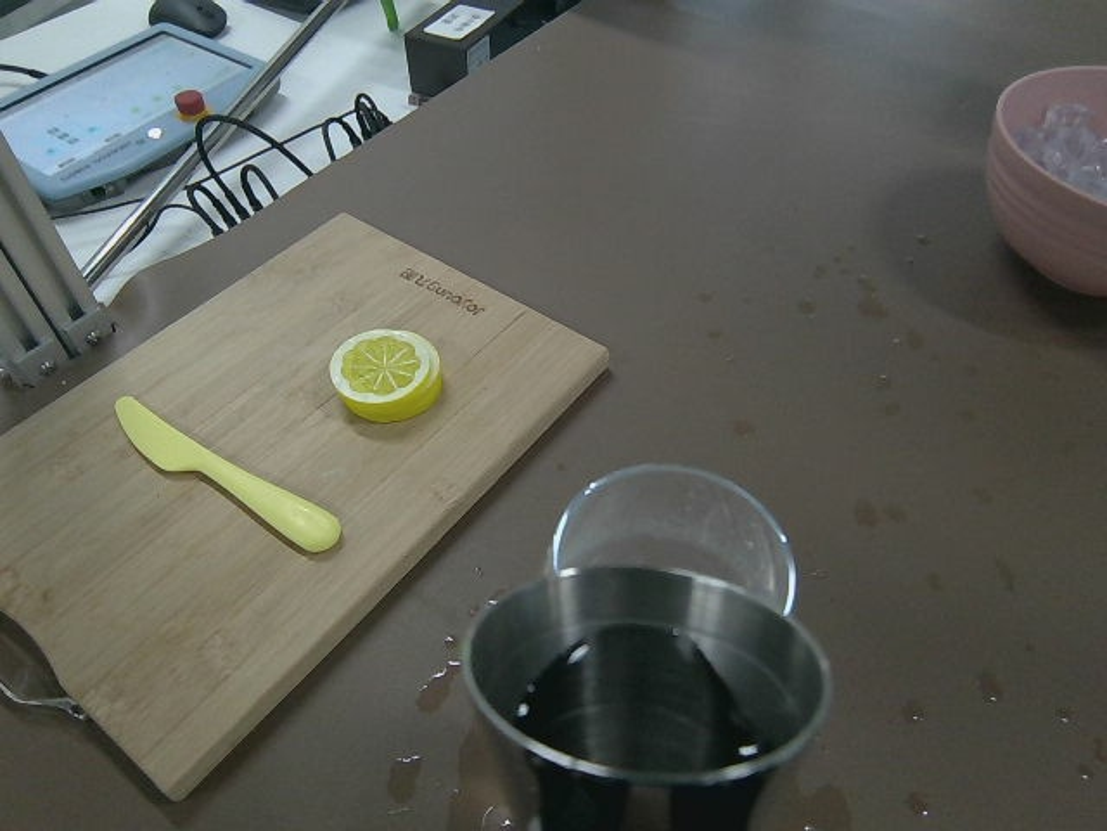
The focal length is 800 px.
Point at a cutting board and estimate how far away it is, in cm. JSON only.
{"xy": [346, 591], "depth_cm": 39.5}
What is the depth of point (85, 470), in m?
0.440
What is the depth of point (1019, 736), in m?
0.367
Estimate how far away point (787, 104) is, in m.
0.726
